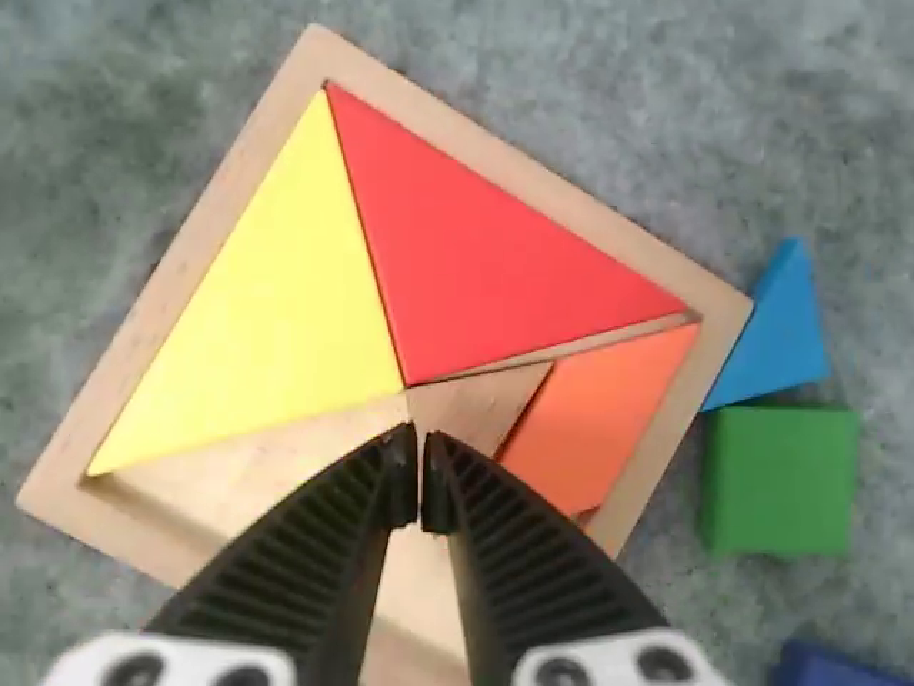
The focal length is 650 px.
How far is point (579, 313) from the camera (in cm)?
15.3
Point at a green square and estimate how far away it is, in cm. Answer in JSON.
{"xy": [779, 479], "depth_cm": 16.0}
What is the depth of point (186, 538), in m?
0.15
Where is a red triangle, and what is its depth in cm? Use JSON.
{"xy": [471, 257], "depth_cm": 15.0}
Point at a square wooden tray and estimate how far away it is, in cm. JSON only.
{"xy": [216, 205], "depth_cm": 14.4}
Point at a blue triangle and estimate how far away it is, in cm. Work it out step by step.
Pixel: (779, 336)
Edge pixels: (749, 323), (823, 356)
Apparent span = sqrt((823 - 749)^2 + (356 - 323)^2) = 81 px
Actual span ≈ 2.1 cm
Depth = focal length * actual span / apparent span = 650 * 2.1 / 81 = 16.9 cm
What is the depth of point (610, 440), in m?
0.15
